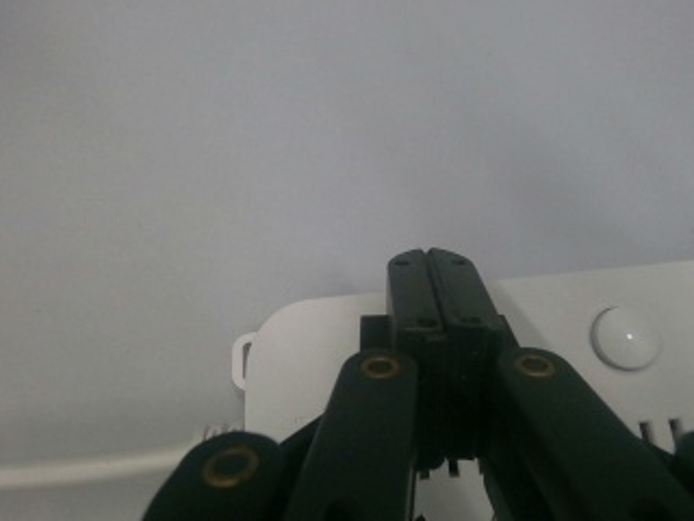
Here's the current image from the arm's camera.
Query: Depth of pixel (224, 153) from the viewer, in cm? Tell me briefly.
Result: Roughly 16.6 centimetres from the viewpoint.
Query: What's the distance from my viewpoint to pixel (649, 372), in cm? Tell me briefly.
Result: 10.1 centimetres.
Query: Between pixel (237, 133) and pixel (528, 322), which is at greater depth? Tell me briefly.
Result: Pixel (237, 133), by depth.
Query: Camera-to-pixel (70, 363) range, in cm? Tell me briefly.
Result: Approximately 15.0 centimetres.
Query: How far from the camera would you say pixel (580, 124) is, in cm? Tell me briefly.
Result: 15.4 centimetres from the camera.
Query: Let me know whether pixel (254, 285) is farther from the camera than 20 centimetres. Reply YES or NO.
Result: NO
